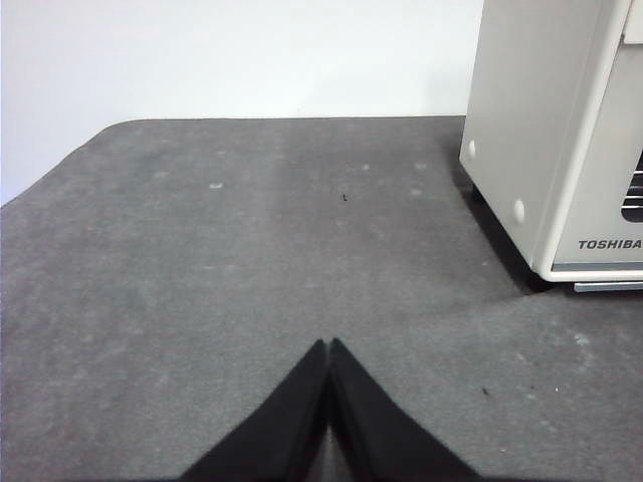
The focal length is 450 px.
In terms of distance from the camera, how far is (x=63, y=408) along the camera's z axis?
25.8cm

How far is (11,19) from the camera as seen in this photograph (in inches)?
24.99

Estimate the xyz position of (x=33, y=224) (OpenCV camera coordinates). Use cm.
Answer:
(-28.4, -1.7, 44.1)

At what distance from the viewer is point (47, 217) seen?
0.453m

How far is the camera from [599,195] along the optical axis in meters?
0.283

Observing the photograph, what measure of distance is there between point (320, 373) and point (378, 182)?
0.426 meters

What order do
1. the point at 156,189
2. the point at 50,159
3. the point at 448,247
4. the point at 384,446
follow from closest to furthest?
the point at 384,446
the point at 448,247
the point at 156,189
the point at 50,159

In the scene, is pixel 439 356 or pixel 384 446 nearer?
pixel 384 446

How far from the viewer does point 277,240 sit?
40.9 cm

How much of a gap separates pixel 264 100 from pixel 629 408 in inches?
23.97

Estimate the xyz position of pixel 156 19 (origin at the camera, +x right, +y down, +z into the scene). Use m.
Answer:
(-0.242, -0.311, 0.641)

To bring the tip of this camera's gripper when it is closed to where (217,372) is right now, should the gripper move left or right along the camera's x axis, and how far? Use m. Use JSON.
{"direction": "left", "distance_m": 0.069}

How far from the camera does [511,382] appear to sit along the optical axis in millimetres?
271

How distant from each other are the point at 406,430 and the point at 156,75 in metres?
0.719

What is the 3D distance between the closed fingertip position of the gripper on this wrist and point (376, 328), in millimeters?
192

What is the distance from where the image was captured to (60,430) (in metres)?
0.246

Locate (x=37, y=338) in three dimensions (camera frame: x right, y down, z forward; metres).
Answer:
(-0.195, 0.065, 0.307)

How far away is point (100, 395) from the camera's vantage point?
0.267 m

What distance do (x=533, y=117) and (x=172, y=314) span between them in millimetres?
284

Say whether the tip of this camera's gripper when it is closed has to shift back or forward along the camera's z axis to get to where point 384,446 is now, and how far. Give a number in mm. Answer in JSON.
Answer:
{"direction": "back", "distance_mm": 52}

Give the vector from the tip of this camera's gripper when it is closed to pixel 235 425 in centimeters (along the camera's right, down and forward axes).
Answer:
(-5.2, 7.0, 12.5)

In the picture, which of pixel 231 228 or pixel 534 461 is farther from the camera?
pixel 231 228

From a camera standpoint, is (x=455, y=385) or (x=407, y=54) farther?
(x=407, y=54)

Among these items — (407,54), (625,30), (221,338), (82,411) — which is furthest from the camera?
(407,54)

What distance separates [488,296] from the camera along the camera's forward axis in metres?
0.337

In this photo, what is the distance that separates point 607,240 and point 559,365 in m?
0.090

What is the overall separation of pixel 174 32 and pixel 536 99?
53.6cm
